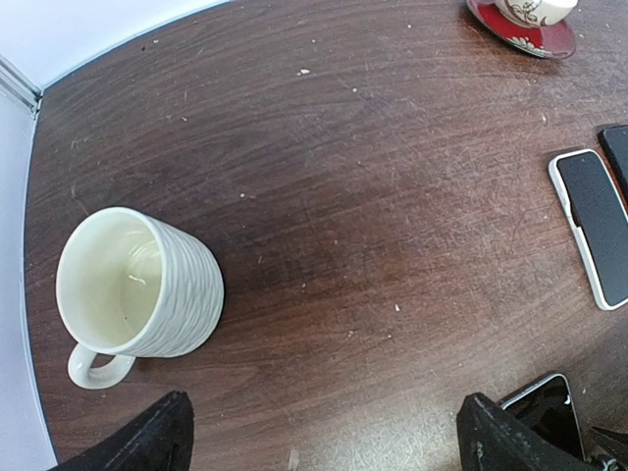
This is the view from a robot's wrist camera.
The vertical component of the phone at <544, 404>'s offset from the gripper axis, in the wrist image, is 11.5 centimeters down.
The white mug at <140, 288> lies roughly 21.4 centimeters from the fingertips.
With respect to the gripper tips, the lateral displacement of the phone at <544, 404> is 17.7 centimeters right.
